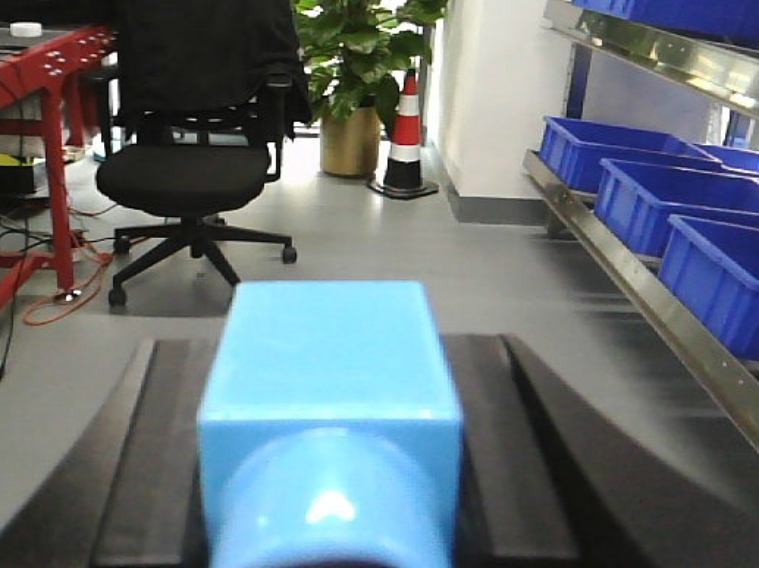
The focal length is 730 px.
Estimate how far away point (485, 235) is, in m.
2.68
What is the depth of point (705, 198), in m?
1.97
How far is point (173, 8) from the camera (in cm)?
230.2
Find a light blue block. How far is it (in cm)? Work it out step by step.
Location: (329, 421)
Edge pixels: (198, 424), (461, 424)
Apparent size = 461 - 198 = 263 px
Real size ≈ 2.8 cm
Depth = focal length · real size / apparent size = 730 · 2.8 / 263 = 7.8 cm
